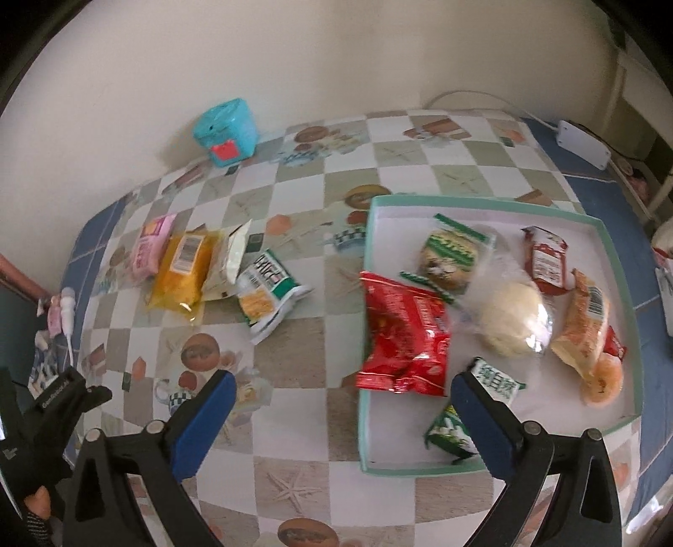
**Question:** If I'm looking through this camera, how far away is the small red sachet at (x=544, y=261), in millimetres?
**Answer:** About 180 millimetres.

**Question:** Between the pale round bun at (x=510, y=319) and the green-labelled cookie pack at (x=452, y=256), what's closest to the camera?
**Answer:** It's the pale round bun.

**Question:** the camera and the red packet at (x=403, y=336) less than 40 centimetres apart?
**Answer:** yes

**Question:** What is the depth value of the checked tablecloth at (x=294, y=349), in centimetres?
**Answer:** About 21.6 centimetres from the camera.

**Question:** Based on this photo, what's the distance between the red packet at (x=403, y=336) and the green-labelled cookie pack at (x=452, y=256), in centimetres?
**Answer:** I get 8.8 centimetres.

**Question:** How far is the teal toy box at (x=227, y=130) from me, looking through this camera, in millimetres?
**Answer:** The depth is 286 millimetres.

